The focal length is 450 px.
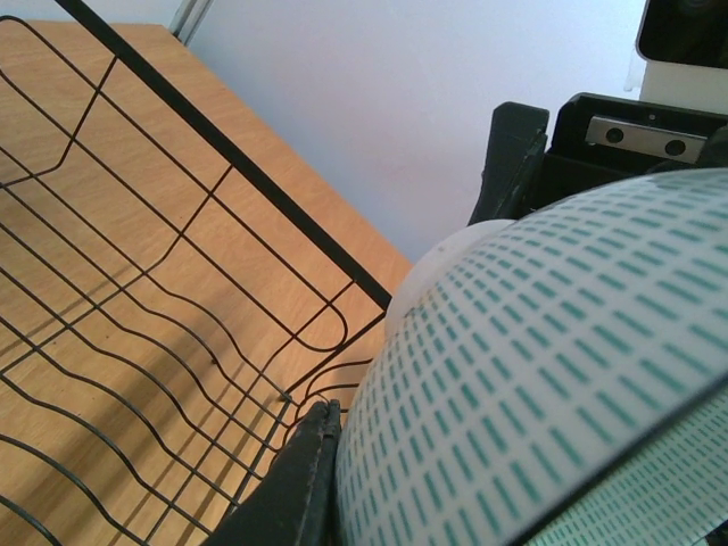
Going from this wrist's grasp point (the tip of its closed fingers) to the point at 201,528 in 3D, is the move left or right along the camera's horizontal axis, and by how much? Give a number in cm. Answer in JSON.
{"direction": "left", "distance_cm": 10.8}

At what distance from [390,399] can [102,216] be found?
0.43m

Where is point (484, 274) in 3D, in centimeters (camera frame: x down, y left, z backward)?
(0.1, -1.8, -6.4)

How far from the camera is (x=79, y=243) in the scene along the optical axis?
378 mm

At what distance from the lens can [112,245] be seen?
1.300 ft

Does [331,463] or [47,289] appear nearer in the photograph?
[331,463]

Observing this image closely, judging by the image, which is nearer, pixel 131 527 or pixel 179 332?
pixel 131 527

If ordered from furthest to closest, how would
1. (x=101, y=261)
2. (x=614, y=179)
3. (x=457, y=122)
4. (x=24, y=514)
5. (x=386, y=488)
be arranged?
(x=457, y=122) > (x=101, y=261) > (x=24, y=514) > (x=614, y=179) > (x=386, y=488)

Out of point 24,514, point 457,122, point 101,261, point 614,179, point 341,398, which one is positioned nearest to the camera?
point 614,179

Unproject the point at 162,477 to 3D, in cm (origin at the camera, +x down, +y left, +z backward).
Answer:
(14.6, 13.9, -31.0)

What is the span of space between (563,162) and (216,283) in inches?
14.26

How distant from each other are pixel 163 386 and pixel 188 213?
0.22 m

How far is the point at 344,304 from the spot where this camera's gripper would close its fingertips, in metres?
0.49

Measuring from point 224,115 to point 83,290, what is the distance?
0.41m

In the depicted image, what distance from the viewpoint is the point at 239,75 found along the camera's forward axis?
0.77m

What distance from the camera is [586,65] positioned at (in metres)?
0.65

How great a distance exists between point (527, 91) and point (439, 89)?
0.14 m

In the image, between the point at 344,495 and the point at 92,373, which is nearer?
the point at 344,495

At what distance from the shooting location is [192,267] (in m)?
0.45

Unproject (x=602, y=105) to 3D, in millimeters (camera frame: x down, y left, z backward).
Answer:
(-64, -94, -172)

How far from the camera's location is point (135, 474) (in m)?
0.29

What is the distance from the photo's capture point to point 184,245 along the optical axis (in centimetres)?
46.0

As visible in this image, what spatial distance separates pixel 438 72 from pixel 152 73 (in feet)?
1.62

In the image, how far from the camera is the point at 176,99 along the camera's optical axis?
33.2 centimetres

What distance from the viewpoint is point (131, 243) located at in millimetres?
415

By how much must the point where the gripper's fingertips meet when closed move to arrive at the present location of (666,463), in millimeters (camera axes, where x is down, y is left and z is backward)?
(9, -67, -3)

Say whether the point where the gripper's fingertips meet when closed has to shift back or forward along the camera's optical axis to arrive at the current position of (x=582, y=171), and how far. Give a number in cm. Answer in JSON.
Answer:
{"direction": "forward", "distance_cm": 8.8}
